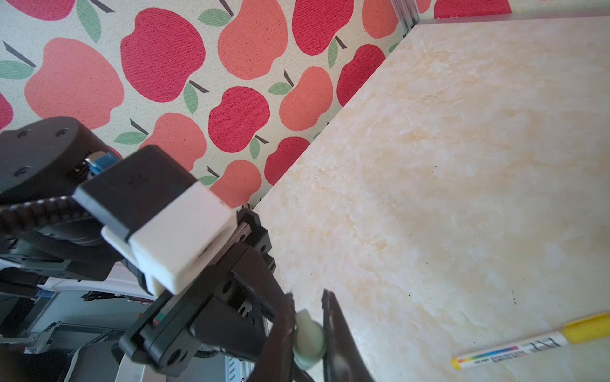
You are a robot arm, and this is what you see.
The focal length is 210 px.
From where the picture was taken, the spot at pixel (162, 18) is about 446 mm away.
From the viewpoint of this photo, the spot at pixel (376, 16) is 597 mm away.
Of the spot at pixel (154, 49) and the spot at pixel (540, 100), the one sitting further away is the spot at pixel (154, 49).
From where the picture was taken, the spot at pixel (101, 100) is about 475 mm away.
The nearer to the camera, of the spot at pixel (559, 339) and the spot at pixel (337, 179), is the spot at pixel (559, 339).
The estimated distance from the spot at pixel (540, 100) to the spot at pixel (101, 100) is 811 mm.
